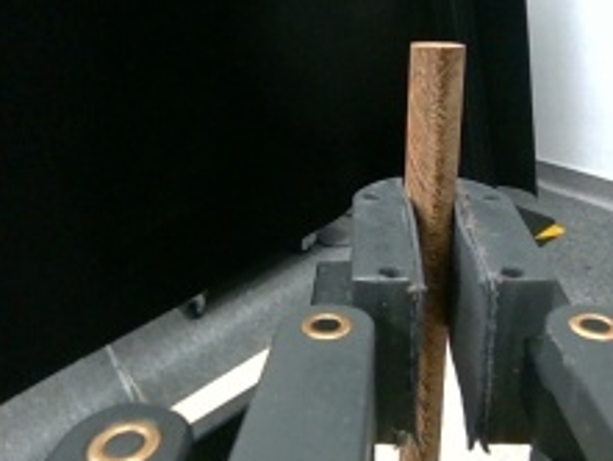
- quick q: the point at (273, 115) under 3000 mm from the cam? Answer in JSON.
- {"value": true}
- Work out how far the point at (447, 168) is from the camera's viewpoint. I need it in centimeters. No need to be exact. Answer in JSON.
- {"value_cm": 9}
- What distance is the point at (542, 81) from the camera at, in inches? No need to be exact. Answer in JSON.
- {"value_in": 70}
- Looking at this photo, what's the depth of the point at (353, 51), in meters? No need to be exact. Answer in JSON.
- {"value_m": 1.59}
